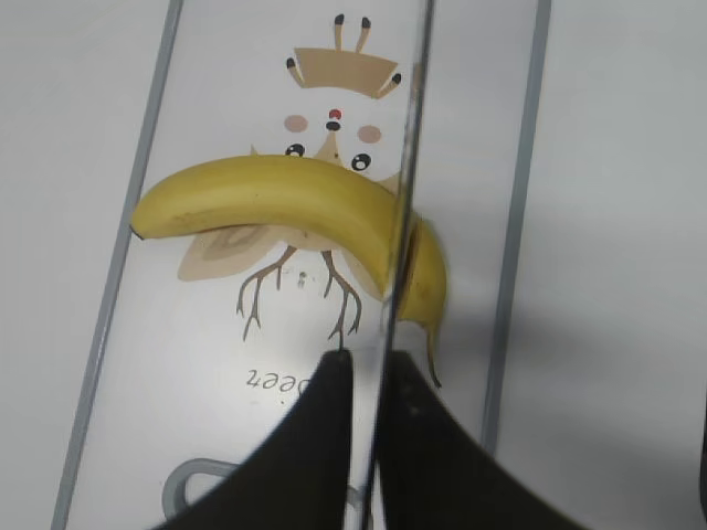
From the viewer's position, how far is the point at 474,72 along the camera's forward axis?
31.9cm

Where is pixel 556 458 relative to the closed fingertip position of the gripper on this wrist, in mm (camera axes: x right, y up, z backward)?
(26, 2, 43)

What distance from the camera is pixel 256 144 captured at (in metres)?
0.32

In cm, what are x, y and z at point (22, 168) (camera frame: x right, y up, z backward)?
(-19.4, 4.6, -32.2)

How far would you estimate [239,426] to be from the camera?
9.4 cm

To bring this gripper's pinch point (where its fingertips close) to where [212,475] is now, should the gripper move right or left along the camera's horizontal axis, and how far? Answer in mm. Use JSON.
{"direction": "left", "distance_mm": 23}

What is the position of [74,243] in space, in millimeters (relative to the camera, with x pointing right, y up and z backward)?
(-160, 2, -314)

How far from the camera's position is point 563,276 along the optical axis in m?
0.30

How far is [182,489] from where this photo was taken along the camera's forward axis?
0.07 m

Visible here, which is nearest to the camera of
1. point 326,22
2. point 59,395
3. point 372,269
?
point 372,269

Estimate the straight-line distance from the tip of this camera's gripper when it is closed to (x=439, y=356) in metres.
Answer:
0.18

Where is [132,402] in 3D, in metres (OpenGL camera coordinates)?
(-0.120, -0.084, -0.295)

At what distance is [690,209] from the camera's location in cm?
30.5

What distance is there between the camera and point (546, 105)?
0.32m

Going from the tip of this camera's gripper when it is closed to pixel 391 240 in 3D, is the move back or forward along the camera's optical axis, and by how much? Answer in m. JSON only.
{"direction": "forward", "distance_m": 0.151}

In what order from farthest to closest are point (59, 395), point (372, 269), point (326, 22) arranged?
1. point (326, 22)
2. point (59, 395)
3. point (372, 269)

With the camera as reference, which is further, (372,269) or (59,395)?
(59,395)

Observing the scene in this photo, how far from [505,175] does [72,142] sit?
25.3 centimetres

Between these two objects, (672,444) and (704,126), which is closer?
(672,444)

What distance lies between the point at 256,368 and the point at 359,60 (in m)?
0.26

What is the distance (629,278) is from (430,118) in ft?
0.47

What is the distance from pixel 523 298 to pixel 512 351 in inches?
1.17

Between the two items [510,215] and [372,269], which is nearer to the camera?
[372,269]

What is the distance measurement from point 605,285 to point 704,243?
0.06 m

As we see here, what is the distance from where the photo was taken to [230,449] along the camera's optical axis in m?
0.09

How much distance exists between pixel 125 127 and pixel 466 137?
0.20 m

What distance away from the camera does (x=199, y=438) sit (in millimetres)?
83
